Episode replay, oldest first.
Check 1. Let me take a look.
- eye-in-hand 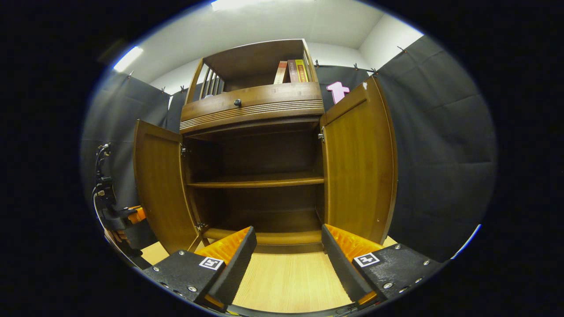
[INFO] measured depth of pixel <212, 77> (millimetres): 654
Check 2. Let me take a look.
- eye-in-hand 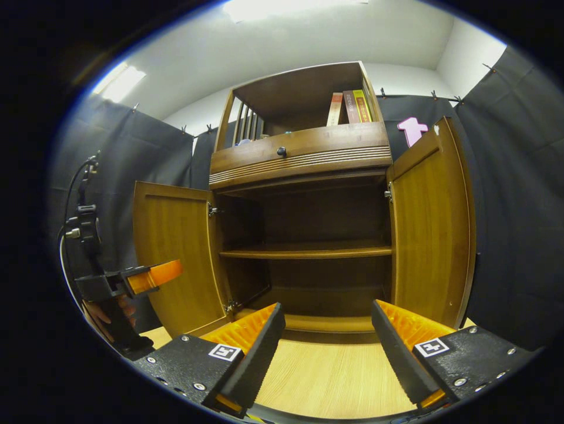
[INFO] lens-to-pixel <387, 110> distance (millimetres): 840
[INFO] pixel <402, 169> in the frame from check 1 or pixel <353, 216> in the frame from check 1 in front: pixel <353, 216> in the frame from check 1
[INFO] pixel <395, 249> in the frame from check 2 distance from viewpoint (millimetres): 376
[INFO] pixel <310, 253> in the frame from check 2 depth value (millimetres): 517
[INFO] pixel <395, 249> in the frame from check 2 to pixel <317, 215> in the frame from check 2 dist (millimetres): 492
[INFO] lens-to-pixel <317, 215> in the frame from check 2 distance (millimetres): 851
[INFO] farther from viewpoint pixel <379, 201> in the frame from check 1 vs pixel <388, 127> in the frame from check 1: pixel <379, 201> in the frame from check 1
